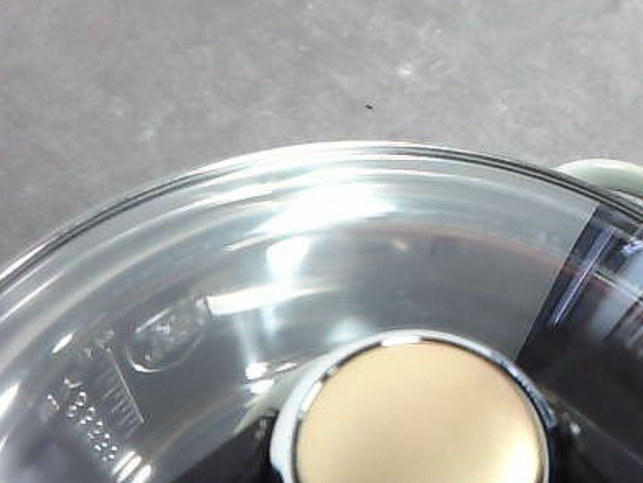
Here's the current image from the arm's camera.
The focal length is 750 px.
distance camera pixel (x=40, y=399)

approximately 197 mm

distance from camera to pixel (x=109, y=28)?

approximately 489 mm

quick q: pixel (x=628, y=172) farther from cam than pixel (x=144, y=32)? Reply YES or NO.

NO

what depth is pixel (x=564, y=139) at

approximately 429 mm

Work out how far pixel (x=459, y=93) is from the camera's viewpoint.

approximately 454 mm

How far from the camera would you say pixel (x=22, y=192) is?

approximately 407 mm

